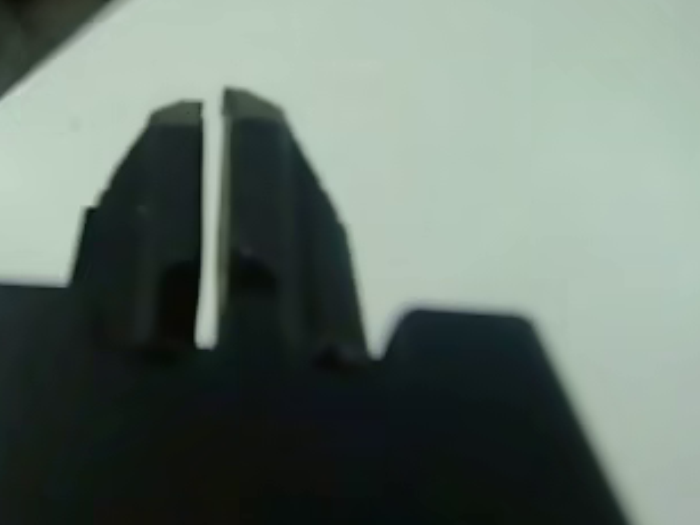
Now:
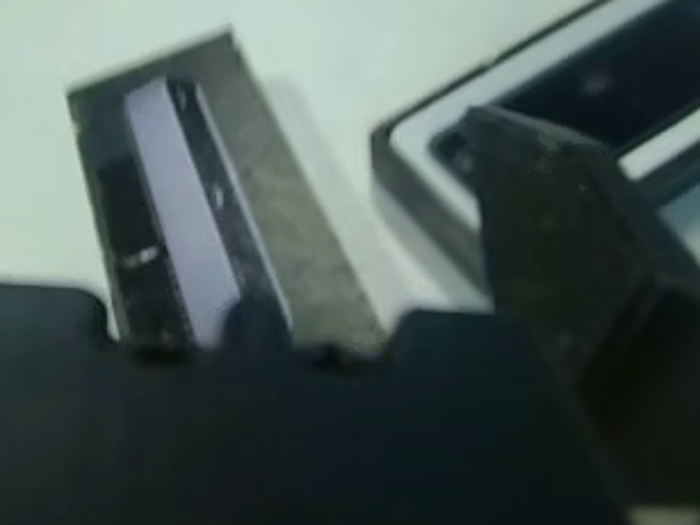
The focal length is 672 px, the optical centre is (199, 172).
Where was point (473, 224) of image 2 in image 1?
out of view
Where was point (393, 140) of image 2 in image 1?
out of view
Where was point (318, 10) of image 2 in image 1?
out of view
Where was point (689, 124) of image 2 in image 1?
out of view
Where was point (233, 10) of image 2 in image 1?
out of view
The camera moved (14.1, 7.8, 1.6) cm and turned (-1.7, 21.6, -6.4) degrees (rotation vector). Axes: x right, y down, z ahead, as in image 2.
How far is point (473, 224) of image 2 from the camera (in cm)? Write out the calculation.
In image 1: out of view, so can't triangulate
Depth by eye ≈ 14.8 cm
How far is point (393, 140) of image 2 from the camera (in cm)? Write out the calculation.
In image 1: out of view, so can't triangulate
Depth by eye ≈ 16.5 cm
